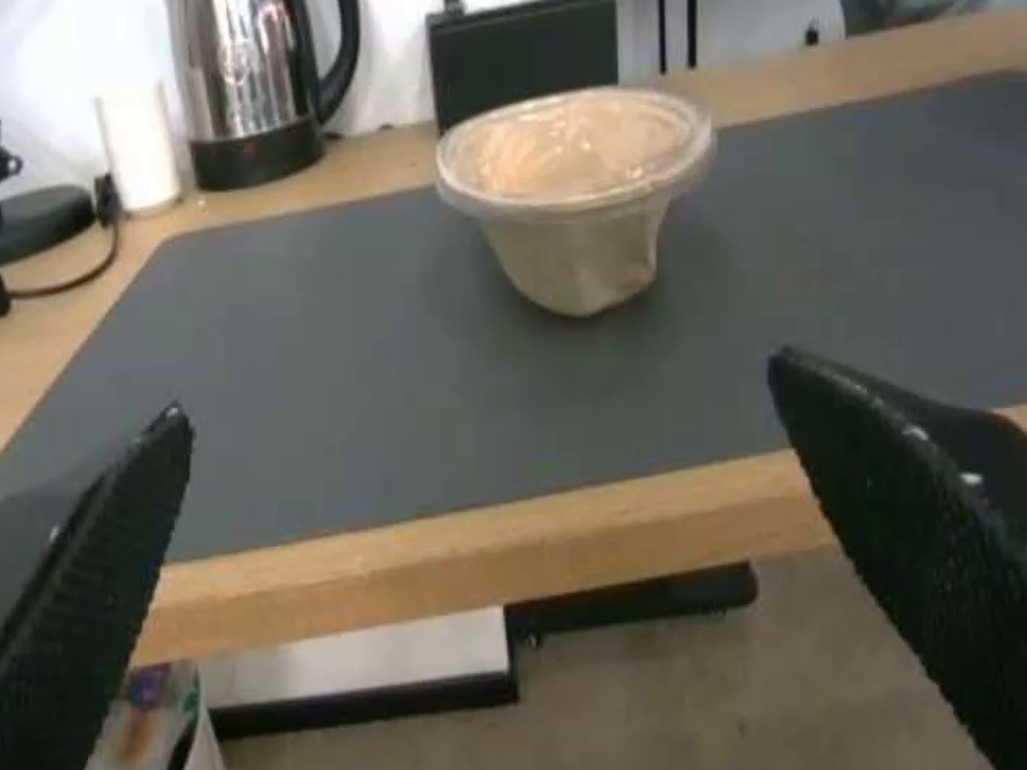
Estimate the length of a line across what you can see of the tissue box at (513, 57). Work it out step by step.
Physical size ≈ 20.2 cm
Opposite edges: (432, 73), (617, 39)
Size in pixels = √((617 − 432)² + (73 − 39)²) = 188 px
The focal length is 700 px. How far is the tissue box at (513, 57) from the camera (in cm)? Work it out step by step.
Distance from the camera = focal length × physical size / size in pixels = 700 × 20.2 / 188 = 75.2 cm
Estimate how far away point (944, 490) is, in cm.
8.3
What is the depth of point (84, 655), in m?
0.09
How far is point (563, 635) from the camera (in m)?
1.37
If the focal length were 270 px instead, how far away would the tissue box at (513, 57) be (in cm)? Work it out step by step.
Distance from the camera = focal length × physical size / size in pixels = 270 × 20.2 / 188 = 29.0 cm
